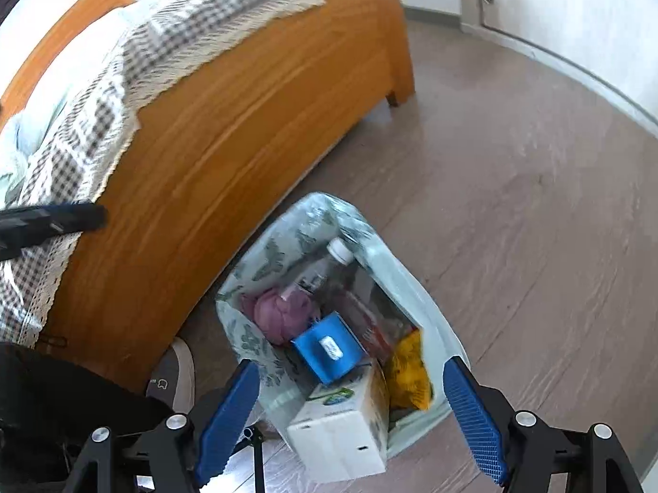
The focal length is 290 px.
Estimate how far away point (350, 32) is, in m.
0.372
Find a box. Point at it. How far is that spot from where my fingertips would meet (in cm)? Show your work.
Where the fingertips would meet: at (354, 364), depth ≈ 12.9 cm
Box: at (329, 345), depth ≈ 31.5 cm
Ahead = object depth - fingertip depth = 31.5 - 12.9 = 18.6 cm
Right of the fingertips ≈ -2.6 cm
Down from the fingertips ≈ 3.1 cm
Total distance = sqrt(ahead^2 + right^2 + down^2) = sqrt(18.6^2 + (-2.6)^2 + 3.1^2) = 19.0 cm
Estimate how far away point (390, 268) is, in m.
0.280
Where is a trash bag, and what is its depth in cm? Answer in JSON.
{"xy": [316, 218], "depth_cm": 33.3}
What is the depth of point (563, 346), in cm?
40.2
